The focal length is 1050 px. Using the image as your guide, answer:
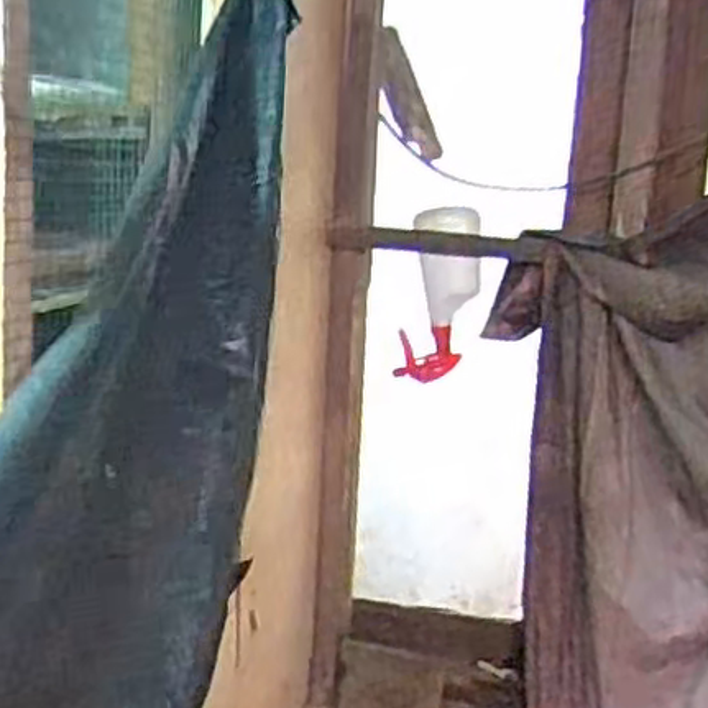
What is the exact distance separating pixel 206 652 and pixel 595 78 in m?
0.943

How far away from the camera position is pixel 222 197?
3.496 feet

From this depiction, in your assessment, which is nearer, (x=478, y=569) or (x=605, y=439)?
(x=605, y=439)

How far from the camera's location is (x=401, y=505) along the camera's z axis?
1692 millimetres

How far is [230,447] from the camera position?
3.392 ft

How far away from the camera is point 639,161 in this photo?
1.465m

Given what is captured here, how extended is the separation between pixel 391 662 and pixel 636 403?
54.8 cm

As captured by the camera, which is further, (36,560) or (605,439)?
(605,439)

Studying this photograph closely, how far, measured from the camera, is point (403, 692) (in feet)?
5.342

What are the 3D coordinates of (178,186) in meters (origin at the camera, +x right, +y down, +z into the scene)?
(-0.157, -0.150, 0.946)

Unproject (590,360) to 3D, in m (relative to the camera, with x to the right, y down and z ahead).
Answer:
(0.322, 0.009, 1.436)

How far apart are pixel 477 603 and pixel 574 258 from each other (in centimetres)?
57.1

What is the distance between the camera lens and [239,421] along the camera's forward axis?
1039mm

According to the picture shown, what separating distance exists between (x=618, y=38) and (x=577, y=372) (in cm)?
46.0

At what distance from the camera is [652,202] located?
1445 millimetres

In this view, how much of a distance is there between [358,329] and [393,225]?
0.168 meters

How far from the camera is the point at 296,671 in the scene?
1.594 metres

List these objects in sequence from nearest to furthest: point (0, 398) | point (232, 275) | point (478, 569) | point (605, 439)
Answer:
point (0, 398) < point (232, 275) < point (605, 439) < point (478, 569)

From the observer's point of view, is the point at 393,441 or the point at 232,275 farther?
the point at 393,441

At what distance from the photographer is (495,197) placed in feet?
5.194

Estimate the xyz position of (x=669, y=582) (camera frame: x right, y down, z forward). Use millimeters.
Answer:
(449, 325, 1495)

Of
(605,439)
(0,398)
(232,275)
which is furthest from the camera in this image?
(605,439)

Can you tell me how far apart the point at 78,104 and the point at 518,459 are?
30.97 inches
